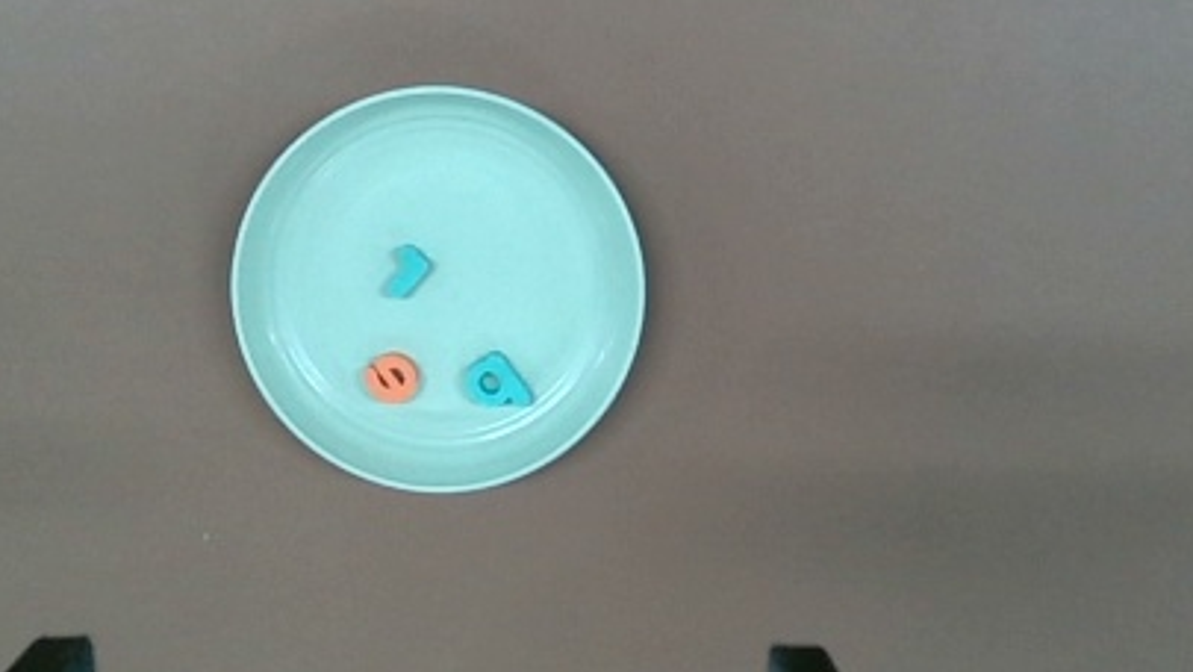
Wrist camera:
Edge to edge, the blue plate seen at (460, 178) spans 20cm.
